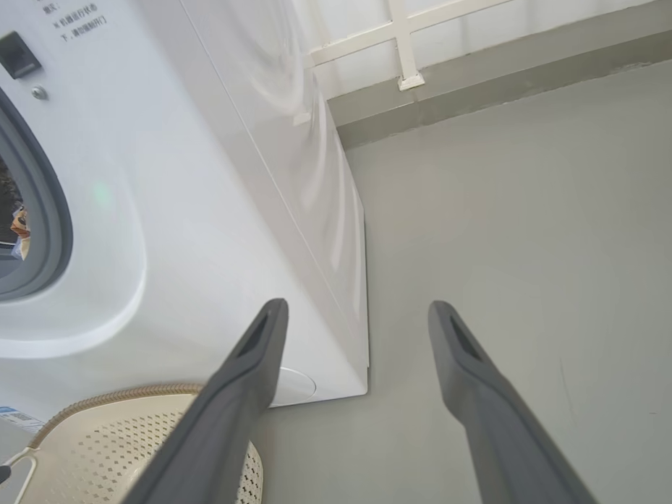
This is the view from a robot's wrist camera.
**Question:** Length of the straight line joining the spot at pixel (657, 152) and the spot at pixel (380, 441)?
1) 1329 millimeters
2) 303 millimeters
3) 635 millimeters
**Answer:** 3)

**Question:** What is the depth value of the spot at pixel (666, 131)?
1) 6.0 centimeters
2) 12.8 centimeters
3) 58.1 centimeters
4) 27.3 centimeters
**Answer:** 3)

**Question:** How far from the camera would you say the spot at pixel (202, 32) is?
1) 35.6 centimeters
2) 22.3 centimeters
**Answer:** 2)

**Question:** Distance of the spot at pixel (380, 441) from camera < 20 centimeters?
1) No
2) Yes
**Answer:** 1)

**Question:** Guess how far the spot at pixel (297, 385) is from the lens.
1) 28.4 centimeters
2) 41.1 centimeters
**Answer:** 2)

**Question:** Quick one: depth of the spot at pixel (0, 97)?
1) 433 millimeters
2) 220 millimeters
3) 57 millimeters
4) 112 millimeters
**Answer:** 2)

